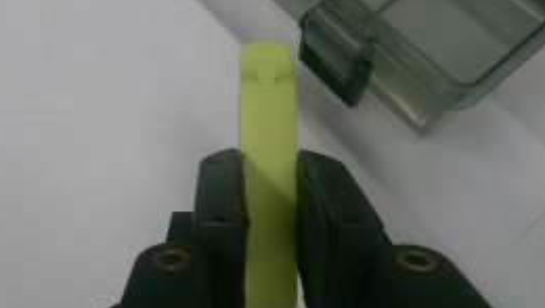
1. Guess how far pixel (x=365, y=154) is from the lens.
Pixel (x=365, y=154) sits about 0.159m away.
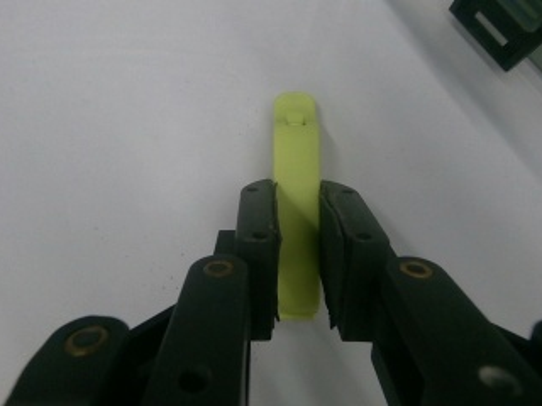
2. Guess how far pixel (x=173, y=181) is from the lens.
Pixel (x=173, y=181) sits about 0.120m away.
